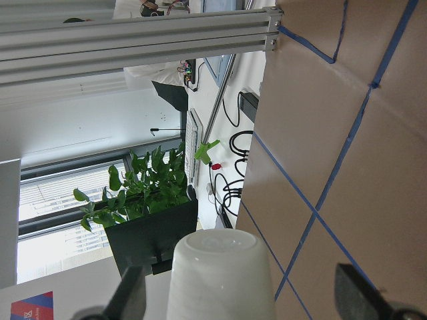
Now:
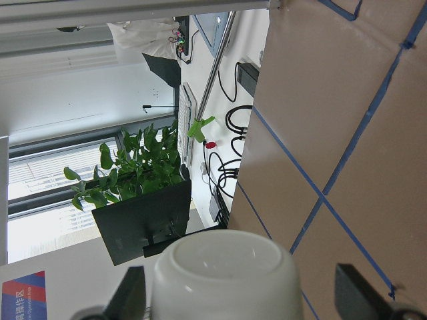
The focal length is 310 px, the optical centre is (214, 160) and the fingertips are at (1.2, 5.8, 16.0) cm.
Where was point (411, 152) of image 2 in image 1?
[384, 172]
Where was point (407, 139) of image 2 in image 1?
[379, 161]
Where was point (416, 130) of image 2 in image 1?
[386, 153]
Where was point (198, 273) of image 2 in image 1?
[204, 250]
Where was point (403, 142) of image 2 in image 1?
[377, 163]
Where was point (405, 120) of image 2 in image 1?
[377, 145]
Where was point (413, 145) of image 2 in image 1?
[384, 166]
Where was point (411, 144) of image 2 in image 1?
[383, 165]
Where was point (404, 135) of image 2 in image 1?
[377, 157]
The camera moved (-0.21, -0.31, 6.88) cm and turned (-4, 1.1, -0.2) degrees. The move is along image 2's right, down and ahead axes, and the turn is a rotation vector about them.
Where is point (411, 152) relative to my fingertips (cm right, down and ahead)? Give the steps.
Same point in image 1: (384, 172)
Lens distortion: small
With the camera's turn undone = (384, 172) rotated by (4, -1.1, 0.2) degrees = (376, 151)
Parallax in x = 376 - 411 = -35 px
Pixels from centre = 376 - 214 = 162 px
Depth = (focal length · move right - pixels from centre · move ahead) / parallax = (310 · (-0.21) - 162 · 6.88) / (-35) = (-65.1 - 1114.56) / (-35) = -1179.66 / (-35) = 33.7 cm
Right of the camera = (x - centre x) · depth / focal length = (411 - 214) · 33.7 / 310 = 21.4 cm
Down from the camera = (y - centre y) · depth / focal length = (152 - 160) · 33.7 / 310 = -0.9 cm
Offset = (right, down, depth) - fingertips = (21.4, -0.9, 33.7) - (1.2, 5.8, 16.0) = (20.2, -6.7, 17.7) cm
Between the fingers? no
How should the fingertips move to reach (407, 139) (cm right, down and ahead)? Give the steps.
Same point in image 1: (379, 161)
Lens distortion: small
With the camera's turn undone = (379, 161) rotated by (4, -1.1, 0.2) degrees = (372, 140)
Parallax in x = 372 - 407 = -35 px
Pixels from centre = 372 - 214 = 158 px
Depth = (focal length · move right - pixels from centre · move ahead) / parallax = (310 · (-0.21) - 158 · 6.88) / (-35) = (-65.1 - 1087.04) / (-35) = -1152.14 / (-35) = 32.9 cm
Right of the camera = (x - centre x) · depth / focal length = (407 - 214) · 32.9 / 310 = 20.5 cm
Down from the camera = (y - centre y) · depth / focal length = (139 - 160) · 32.9 / 310 = -2.2 cm
Offset = (right, down, depth) - fingertips = (20.5, -2.2, 32.9) - (1.2, 5.8, 16.0) = (19.3, -8.0, 16.9) cm
Between the fingers? no
